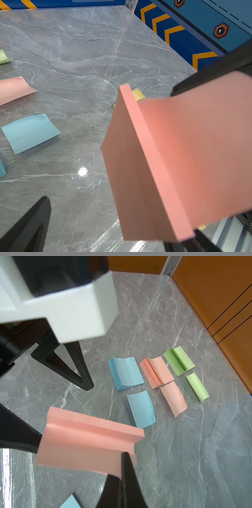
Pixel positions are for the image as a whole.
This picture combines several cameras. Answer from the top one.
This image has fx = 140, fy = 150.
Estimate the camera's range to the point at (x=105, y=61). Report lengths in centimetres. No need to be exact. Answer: About 41 centimetres.
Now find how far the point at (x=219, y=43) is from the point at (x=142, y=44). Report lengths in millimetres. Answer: About 284 millimetres.
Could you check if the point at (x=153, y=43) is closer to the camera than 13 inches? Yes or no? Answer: No.
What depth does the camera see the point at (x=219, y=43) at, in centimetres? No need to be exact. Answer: About 57 centimetres.
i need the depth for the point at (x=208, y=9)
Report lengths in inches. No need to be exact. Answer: About 22 inches.
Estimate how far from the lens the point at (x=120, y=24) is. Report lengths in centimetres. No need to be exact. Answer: About 55 centimetres.
